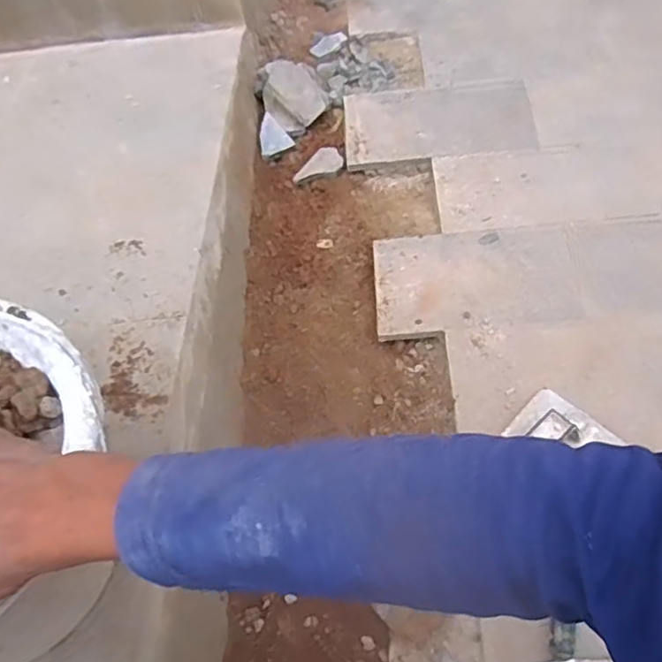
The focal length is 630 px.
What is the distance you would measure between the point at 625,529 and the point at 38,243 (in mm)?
725

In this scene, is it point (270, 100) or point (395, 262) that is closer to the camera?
point (395, 262)

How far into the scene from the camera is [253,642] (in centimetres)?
60.7

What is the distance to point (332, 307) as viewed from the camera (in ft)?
2.71

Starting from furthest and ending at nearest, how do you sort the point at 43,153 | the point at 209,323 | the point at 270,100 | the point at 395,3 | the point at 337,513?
the point at 395,3, the point at 270,100, the point at 43,153, the point at 209,323, the point at 337,513

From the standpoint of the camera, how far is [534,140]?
2.956 feet

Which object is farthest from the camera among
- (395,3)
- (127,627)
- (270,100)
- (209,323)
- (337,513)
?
(395,3)

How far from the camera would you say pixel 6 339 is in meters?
0.45

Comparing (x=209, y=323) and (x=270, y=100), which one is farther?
(x=270, y=100)

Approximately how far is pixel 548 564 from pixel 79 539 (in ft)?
0.62

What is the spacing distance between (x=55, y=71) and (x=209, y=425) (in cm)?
64.7

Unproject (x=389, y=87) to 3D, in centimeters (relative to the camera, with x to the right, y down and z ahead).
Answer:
(9.6, -37.4, 100.8)

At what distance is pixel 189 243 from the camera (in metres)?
0.72

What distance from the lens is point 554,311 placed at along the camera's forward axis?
0.74 meters

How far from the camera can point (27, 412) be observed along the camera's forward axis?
418mm

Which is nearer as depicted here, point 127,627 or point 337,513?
point 337,513

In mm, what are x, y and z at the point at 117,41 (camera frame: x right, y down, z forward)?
(-310, -428, 1044)

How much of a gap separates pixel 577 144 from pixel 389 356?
0.42 m

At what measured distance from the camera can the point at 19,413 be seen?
421 millimetres

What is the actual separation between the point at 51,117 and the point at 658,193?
32.16 inches

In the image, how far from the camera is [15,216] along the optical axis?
813 mm

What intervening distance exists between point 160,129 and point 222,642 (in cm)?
63.6

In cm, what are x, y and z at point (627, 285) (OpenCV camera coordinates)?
(36.6, -5.6, 73.5)
